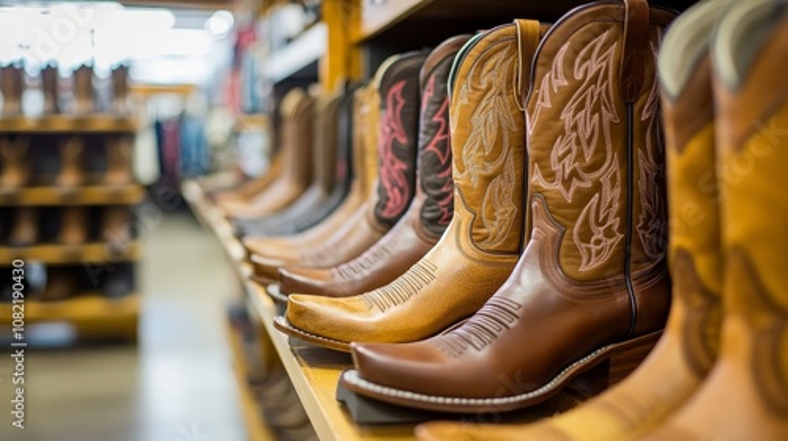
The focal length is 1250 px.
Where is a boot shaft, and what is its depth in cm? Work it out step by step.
Location: (489, 140)
Edge pixels: (486, 33), (492, 251)
Apparent size = √((492 - 486)² + (251 - 33)²) = 218 px
Real size ≈ 20.4 cm
Depth = focal length × real size / apparent size = 1250 × 20.4 / 218 = 117.0 cm
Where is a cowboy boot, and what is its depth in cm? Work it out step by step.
Location: (470, 224)
Edge pixels: (347, 350), (536, 22)
Apparent size = √((536 - 347)² + (350 - 22)²) = 379 px
Real size ≈ 35.4 cm
Depth = focal length × real size / apparent size = 1250 × 35.4 / 379 = 116.8 cm
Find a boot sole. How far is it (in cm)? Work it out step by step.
Location: (512, 400)
Edge pixels: (345, 388), (654, 344)
Apparent size = √((654 - 345)² + (388 - 344)²) = 312 px
Real size ≈ 25.2 cm
Depth = focal length × real size / apparent size = 1250 × 25.2 / 312 = 101.0 cm
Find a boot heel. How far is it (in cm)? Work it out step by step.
Location: (617, 366)
Edge pixels: (580, 389), (661, 333)
Apparent size = √((661 - 580)² + (389 - 333)²) = 98 px
Real size ≈ 8.4 cm
Depth = focal length × real size / apparent size = 1250 × 8.4 / 98 = 107.1 cm
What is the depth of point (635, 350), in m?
1.06
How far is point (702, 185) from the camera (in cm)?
87.7
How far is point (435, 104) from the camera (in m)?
1.28
